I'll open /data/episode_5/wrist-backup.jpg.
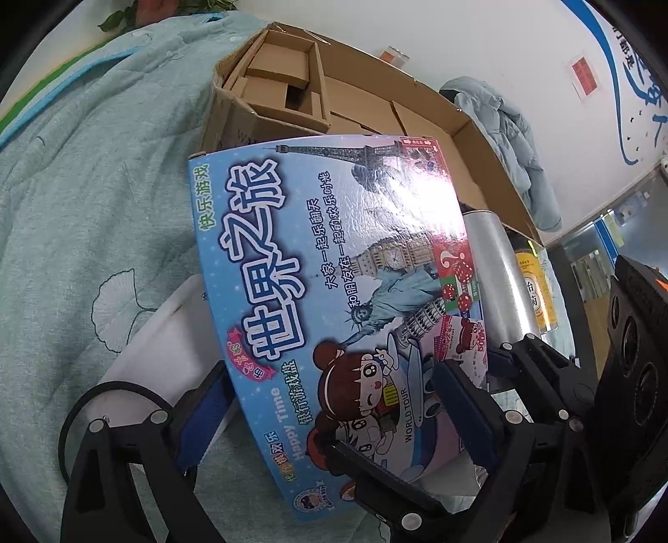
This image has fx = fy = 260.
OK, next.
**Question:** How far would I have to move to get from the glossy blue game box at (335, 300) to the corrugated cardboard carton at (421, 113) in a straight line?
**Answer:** Approximately 0.554 meters.

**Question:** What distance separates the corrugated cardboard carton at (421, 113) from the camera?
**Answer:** Roughly 0.445 meters.

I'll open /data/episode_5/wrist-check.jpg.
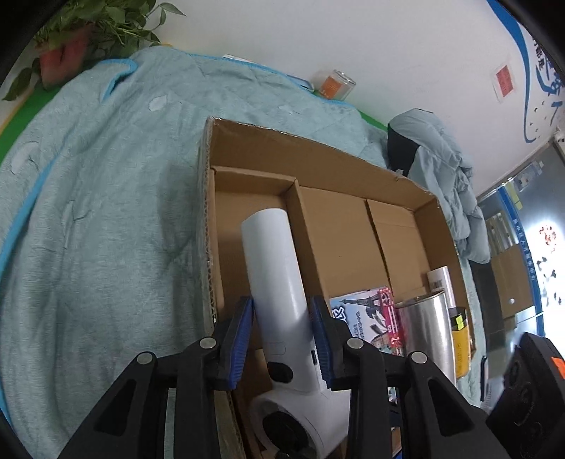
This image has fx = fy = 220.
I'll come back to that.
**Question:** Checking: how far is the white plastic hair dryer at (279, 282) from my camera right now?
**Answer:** The camera is 0.115 meters from the white plastic hair dryer at (279, 282).

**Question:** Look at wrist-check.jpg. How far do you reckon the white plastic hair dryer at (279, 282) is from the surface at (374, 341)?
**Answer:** The distance is about 0.172 meters.

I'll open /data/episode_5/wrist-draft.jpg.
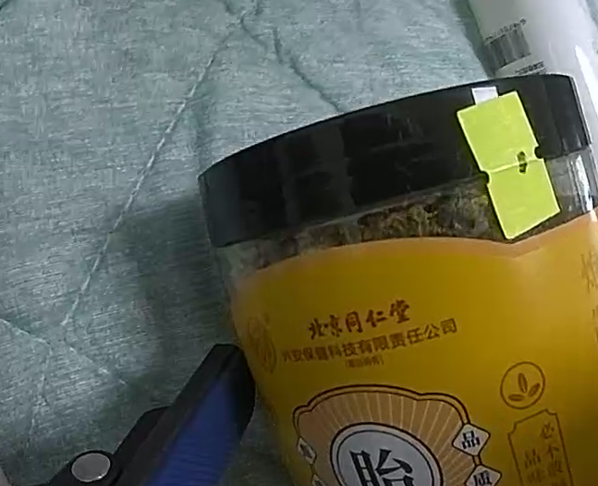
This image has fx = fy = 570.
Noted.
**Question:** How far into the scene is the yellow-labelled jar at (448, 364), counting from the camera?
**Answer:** It's 0.088 meters away.

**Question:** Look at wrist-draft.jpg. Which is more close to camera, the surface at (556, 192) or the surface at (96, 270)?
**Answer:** The surface at (556, 192).

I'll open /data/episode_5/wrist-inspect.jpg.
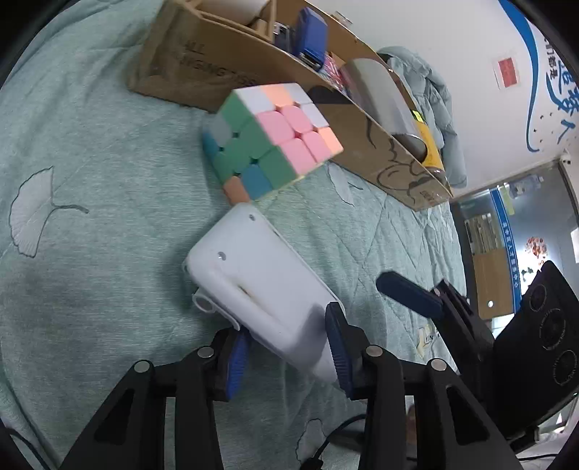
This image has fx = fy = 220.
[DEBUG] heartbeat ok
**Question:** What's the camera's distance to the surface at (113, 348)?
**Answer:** The surface at (113, 348) sits about 0.078 meters away.

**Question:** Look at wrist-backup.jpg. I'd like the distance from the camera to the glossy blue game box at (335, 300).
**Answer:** Depth: 0.105 meters.

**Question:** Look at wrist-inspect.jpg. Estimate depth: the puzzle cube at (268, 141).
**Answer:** Somewhere near 0.104 meters.

